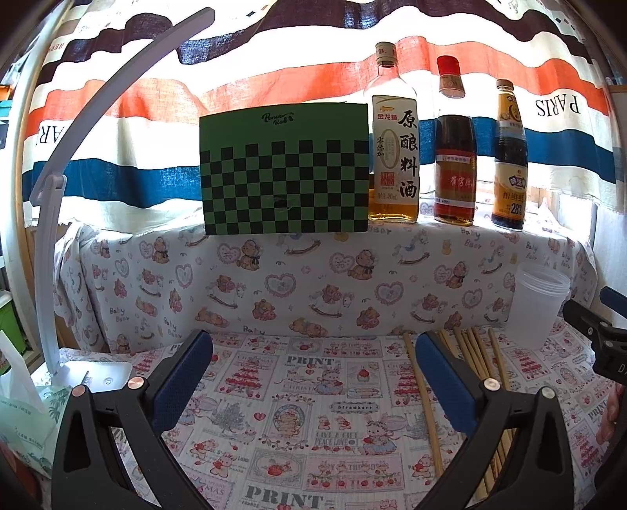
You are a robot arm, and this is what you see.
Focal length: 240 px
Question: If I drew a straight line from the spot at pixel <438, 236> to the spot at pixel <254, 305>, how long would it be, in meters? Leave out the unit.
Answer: 0.24

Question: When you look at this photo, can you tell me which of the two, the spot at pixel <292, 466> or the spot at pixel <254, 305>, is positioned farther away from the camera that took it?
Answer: spot at pixel <254, 305>

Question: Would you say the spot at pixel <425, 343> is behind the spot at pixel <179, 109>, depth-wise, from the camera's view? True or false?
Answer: false

